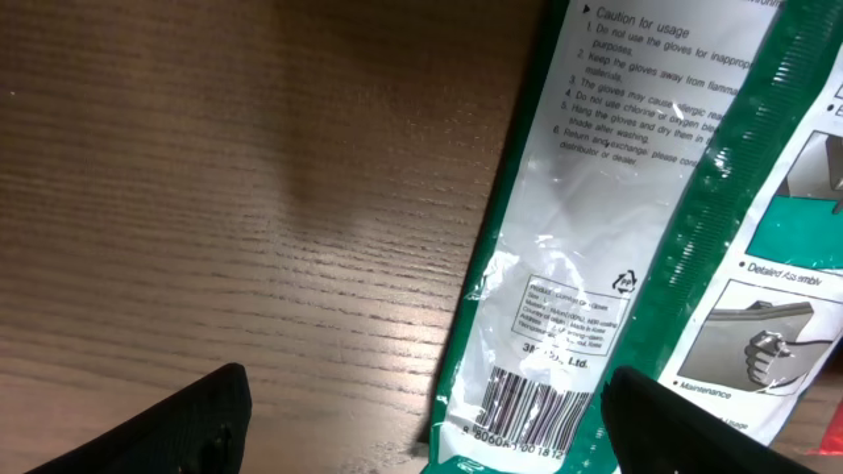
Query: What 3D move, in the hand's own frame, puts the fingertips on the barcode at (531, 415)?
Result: Right by 3.9 centimetres, down by 5.1 centimetres and forward by 3.8 centimetres
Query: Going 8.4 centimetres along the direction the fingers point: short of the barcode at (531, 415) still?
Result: No
